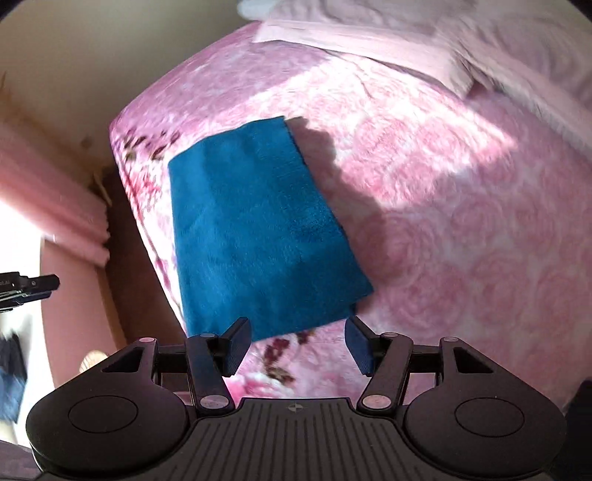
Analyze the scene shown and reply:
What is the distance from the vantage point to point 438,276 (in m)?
0.386

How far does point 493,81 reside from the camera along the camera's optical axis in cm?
43.8

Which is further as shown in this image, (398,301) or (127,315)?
(127,315)

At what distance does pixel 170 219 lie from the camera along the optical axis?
0.561 meters

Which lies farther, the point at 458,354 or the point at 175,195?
the point at 175,195

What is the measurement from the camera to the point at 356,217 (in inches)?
18.05

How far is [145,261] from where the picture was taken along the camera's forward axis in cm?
123.8

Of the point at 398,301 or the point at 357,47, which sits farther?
the point at 357,47

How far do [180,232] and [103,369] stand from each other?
464 mm

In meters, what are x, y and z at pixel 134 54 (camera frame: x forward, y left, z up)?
(1.217, 1.081, 1.349)

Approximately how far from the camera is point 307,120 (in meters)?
0.577

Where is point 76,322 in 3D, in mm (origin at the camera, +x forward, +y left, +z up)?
(868, 930, -269)

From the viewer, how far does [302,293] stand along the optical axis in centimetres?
39.3

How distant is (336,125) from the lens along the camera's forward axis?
55.3 centimetres

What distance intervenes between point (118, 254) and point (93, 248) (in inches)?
7.59

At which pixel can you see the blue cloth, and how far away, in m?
(259,229), 0.441 m

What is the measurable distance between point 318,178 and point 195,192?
9.58 inches

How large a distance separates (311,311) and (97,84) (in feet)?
6.481
